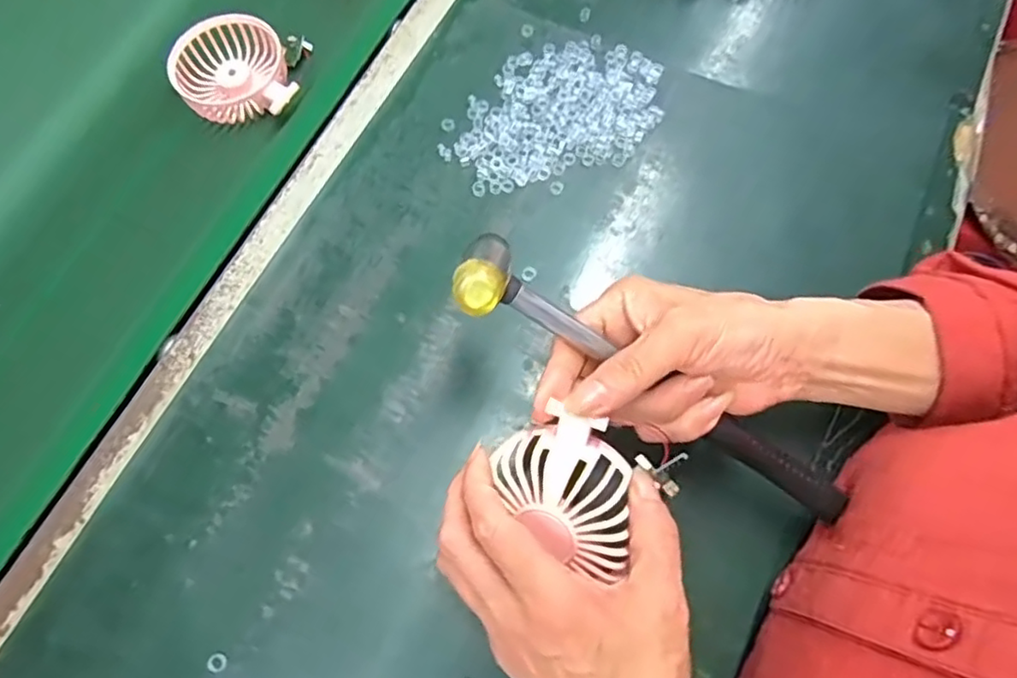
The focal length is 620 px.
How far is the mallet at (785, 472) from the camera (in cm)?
31.1
